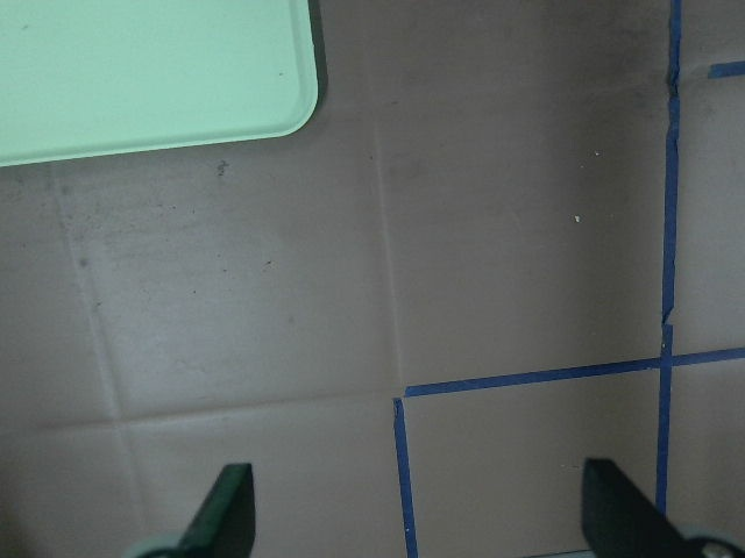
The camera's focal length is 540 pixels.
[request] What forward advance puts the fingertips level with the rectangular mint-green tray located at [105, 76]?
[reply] 9.9 in
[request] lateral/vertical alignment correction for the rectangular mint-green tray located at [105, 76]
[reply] 8.3 in to the left; 7.2 in up
